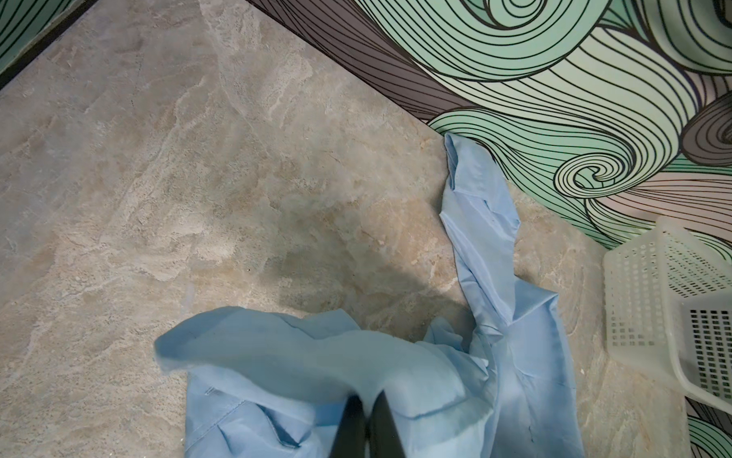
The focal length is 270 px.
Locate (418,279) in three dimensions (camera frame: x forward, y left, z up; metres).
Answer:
(0.370, -0.070, -0.065)

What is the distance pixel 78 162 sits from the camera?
255 mm

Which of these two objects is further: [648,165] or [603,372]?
[603,372]

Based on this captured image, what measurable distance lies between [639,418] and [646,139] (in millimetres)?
450

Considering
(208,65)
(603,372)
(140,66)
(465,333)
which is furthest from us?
(603,372)

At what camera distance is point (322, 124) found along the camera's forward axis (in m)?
0.38

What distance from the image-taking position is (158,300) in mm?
251

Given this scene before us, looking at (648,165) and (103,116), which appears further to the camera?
(648,165)

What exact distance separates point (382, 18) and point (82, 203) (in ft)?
1.28

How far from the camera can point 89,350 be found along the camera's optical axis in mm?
222

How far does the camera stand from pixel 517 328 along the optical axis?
0.39 metres

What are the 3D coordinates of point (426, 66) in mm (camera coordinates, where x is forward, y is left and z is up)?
(408, -87, 220)

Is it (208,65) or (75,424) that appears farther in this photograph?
(208,65)

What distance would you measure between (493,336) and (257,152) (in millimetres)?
377

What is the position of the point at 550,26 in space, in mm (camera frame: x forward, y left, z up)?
(331, -215, 220)

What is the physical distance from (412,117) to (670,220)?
481 mm

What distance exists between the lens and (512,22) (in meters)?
0.34

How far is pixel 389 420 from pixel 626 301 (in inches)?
23.94

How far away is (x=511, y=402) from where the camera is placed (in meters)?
0.35

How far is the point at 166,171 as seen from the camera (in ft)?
0.93

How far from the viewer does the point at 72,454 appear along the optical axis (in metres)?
0.20

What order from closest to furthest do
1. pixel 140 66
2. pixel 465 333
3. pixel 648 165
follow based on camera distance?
pixel 140 66 → pixel 465 333 → pixel 648 165

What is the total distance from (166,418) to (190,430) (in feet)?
0.07
